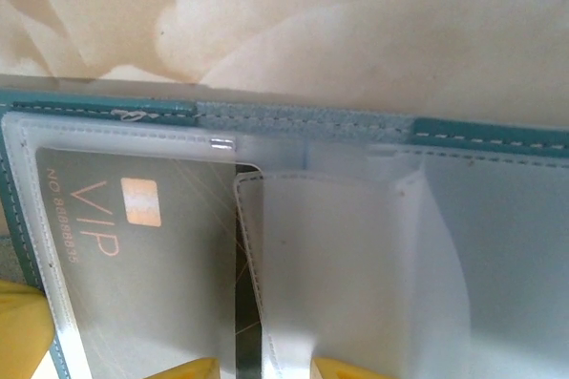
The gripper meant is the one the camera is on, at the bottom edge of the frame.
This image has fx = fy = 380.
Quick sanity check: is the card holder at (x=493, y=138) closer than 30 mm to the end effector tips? no
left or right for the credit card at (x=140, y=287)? left
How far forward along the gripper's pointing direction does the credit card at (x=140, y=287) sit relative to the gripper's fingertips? 13 mm
